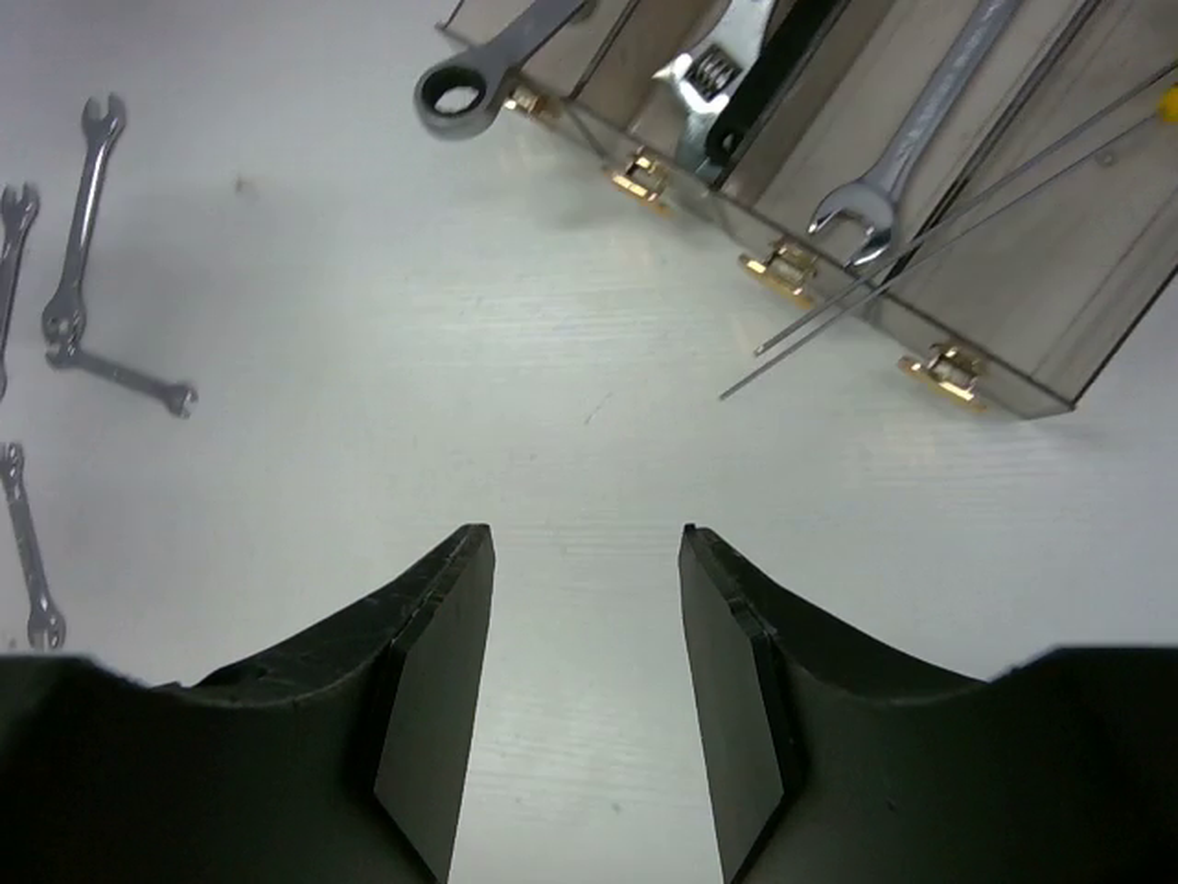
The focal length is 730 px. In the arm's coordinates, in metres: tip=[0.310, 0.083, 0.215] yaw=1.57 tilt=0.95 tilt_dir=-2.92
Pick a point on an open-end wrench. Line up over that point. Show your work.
Open-end wrench: at (921, 129)
Spot straight below the gripper: (721, 506)
Offset right in the image ≈ 0.094 m
Offset up in the image ≈ 0.170 m
Image right, in the arm's axes = (cos(yaw), sin(yaw)) = (cos(1.57), sin(1.57)) = (0.001, 1.000)
Image up, in the arm's axes = (-sin(yaw), cos(yaw)) = (-1.000, 0.001)
Move = offset right × image right + offset up × image up = 0.094 × (0.001, 1.000) + 0.170 × (-1.000, 0.001) = (-0.170, 0.094) m
Goal = tip + move = (0.310, 0.083) + (-0.170, 0.094) = (0.140, 0.177) m
Distance to move = √((-0.170)² + 0.094²) = 0.194 m
Already lined up (within 0.02 m)? 0.194 ≥ 0.02, so no
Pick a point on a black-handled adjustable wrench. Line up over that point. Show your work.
Black-handled adjustable wrench: at (737, 76)
Spot straight below the gripper: (721, 506)
Offset right in the image ≈ 0.015 m
Offset up in the image ≈ 0.198 m
Image right, in the arm's axes = (cos(yaw), sin(yaw)) = (cos(1.57), sin(1.57)) = (0.001, 1.000)
Image up, in the arm's axes = (-sin(yaw), cos(yaw)) = (-1.000, 0.001)
Move = offset right × image right + offset up × image up = 0.015 × (0.001, 1.000) + 0.198 × (-1.000, 0.001) = (-0.198, 0.015) m
Goal = tip + move = (0.310, 0.083) + (-0.198, 0.015) = (0.112, 0.098) m
Distance to move = √((-0.198)² + 0.015²) = 0.199 m
Already lined up (within 0.02 m)? 0.199 ≥ 0.02, so no
